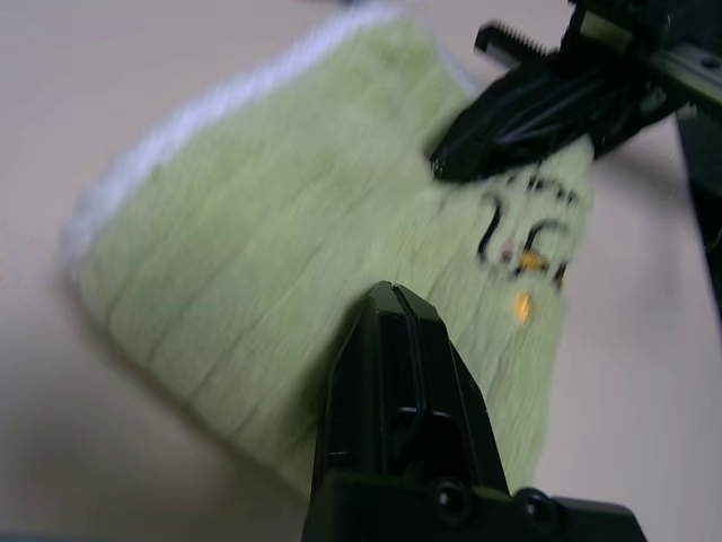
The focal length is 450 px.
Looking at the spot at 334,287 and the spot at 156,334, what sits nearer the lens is the spot at 156,334.
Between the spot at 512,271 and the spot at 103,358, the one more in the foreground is the spot at 103,358.
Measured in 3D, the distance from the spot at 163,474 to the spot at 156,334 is 1.7 inches.
